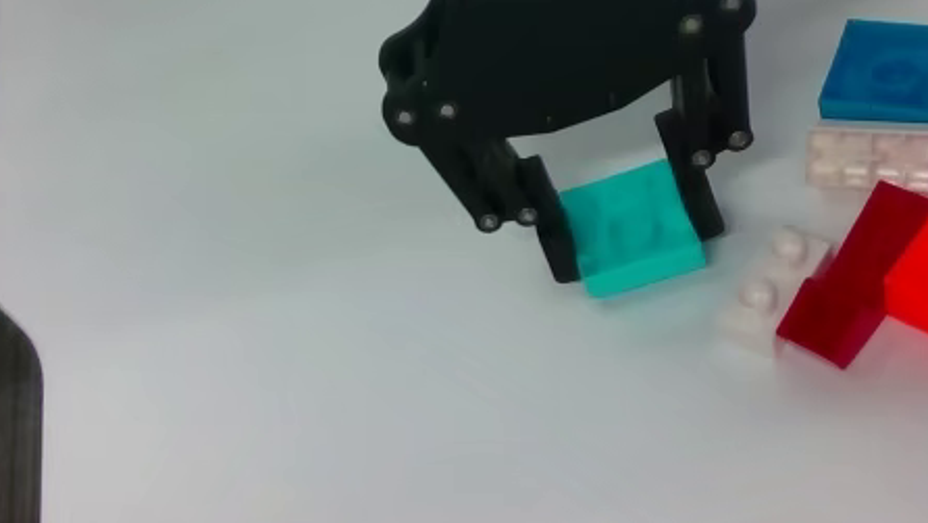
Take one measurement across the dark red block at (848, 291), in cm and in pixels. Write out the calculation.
Real size ~ 4.8 cm
Edge pixels: (813, 352), (907, 190)
Size in pixels = sqrt((907 - 813)**2 + (352 - 190)**2) = 187 px
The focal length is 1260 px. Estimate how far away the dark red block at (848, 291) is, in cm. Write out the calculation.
Depth = focal length * real size / size in pixels = 1260 * 4.8 / 187 = 32.3 cm
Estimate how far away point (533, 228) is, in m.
0.357
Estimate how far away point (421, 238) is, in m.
0.368
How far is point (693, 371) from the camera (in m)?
0.313
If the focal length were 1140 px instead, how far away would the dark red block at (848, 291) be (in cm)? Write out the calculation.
Depth = focal length * real size / size in pixels = 1140 * 4.8 / 187 = 29.3 cm
